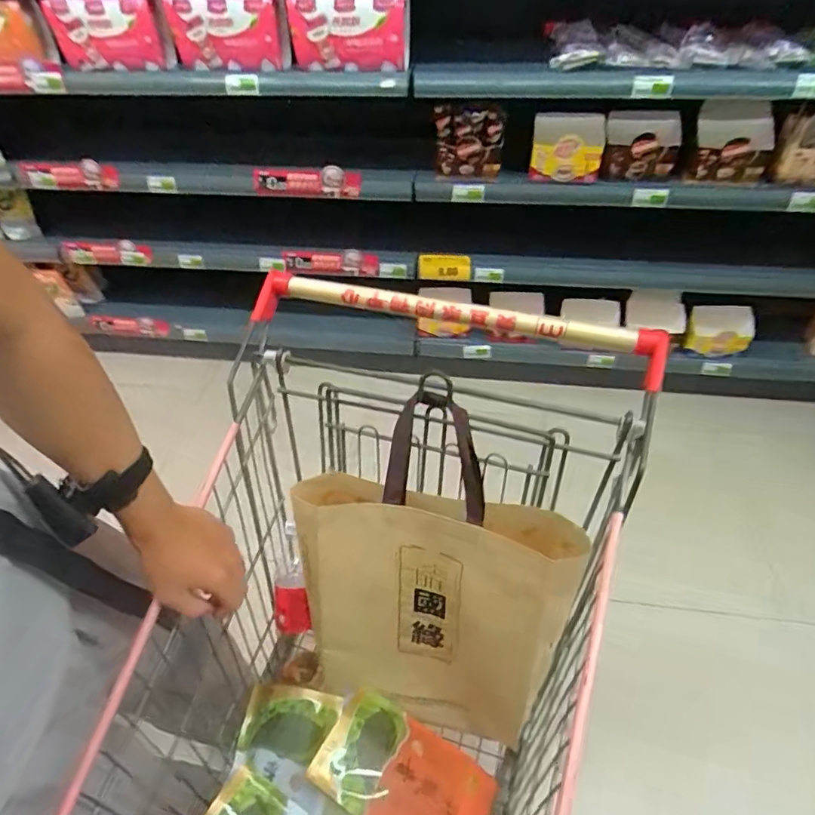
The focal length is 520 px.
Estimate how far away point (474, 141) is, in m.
1.218
